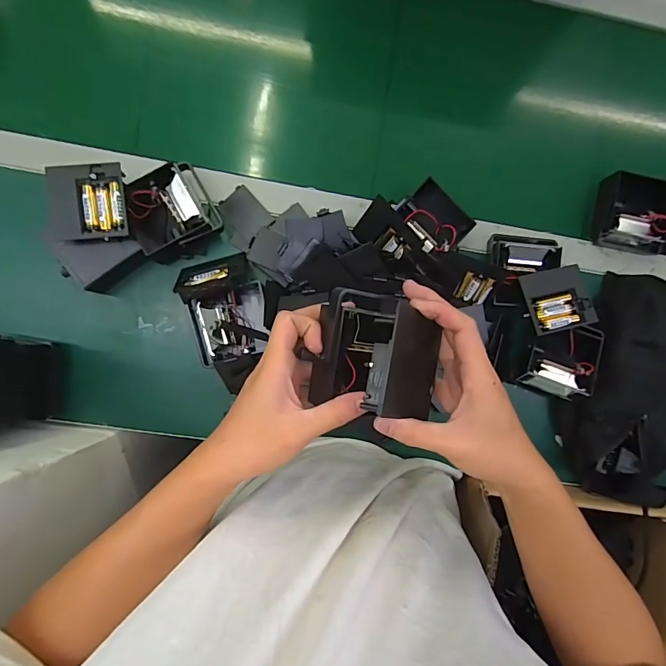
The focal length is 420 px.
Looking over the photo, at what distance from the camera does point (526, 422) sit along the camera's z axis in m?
0.571

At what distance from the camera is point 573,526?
0.932ft

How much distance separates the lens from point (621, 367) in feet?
1.627

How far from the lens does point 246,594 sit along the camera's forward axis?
248mm

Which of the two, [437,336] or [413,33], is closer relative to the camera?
[437,336]

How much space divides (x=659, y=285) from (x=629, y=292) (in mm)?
42

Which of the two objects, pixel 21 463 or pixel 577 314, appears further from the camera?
pixel 577 314

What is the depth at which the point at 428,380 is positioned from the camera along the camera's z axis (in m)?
0.322

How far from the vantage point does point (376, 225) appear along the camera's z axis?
51.4 cm

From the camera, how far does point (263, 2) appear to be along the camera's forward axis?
3.118 ft

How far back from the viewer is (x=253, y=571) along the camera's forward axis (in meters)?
0.265

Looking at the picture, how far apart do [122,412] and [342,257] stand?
13.54 inches

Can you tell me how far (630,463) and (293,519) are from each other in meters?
0.426

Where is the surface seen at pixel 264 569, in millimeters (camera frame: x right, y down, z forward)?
(-45, 156, 265)

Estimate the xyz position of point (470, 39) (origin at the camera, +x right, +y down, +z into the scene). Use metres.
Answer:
(0.233, -0.489, 0.725)

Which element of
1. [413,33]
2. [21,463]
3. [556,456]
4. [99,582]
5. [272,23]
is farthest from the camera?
[272,23]

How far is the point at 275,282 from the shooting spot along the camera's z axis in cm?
52.7

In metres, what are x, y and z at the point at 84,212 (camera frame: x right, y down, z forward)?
(-0.273, -0.130, 0.494)

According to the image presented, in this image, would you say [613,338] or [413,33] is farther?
[413,33]

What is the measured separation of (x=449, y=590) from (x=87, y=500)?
1.413 ft

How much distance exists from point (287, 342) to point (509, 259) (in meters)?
0.369

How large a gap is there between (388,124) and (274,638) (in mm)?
915

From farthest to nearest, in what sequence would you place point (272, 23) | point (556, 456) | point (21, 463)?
point (272, 23), point (556, 456), point (21, 463)
